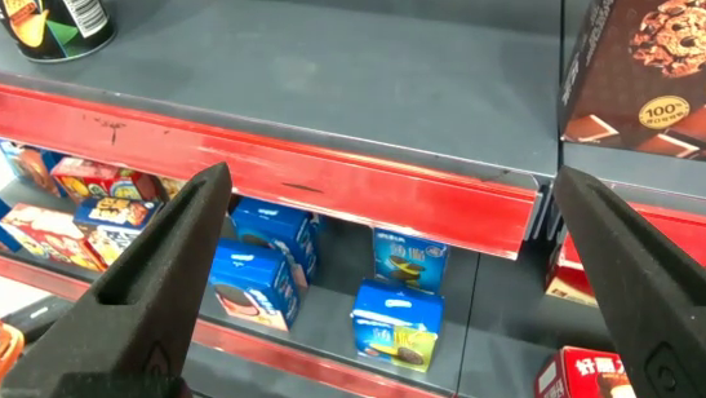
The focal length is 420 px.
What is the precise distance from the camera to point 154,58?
305 millimetres

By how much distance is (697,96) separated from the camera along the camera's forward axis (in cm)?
18.6

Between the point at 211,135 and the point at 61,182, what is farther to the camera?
the point at 61,182

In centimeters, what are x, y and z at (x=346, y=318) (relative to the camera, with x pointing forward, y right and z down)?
(60.1, -0.8, 16.9)

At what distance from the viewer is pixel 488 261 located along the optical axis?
0.641 m

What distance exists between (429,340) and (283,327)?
211 mm

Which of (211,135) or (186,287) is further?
(211,135)

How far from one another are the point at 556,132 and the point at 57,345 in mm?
237

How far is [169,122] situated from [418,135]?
0.154 metres

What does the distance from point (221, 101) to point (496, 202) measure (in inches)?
7.01

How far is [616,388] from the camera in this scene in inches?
16.61

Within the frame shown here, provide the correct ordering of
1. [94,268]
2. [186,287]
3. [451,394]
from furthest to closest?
[94,268] → [451,394] → [186,287]

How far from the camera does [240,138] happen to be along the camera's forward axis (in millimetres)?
253

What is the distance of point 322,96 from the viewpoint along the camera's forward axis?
10.48 inches

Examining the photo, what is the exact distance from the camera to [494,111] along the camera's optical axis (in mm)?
245

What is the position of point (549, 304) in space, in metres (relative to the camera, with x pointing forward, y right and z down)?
(0.593, 0.280, 0.150)

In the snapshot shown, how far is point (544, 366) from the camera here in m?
0.510

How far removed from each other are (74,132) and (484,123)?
0.893 feet

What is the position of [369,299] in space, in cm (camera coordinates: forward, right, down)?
(49.2, 2.0, 11.6)

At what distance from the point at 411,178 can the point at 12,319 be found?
1.269 metres

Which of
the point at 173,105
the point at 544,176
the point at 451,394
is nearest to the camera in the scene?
the point at 544,176

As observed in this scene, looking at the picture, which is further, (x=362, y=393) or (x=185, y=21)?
(x=362, y=393)

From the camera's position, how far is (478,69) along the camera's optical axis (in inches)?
10.71
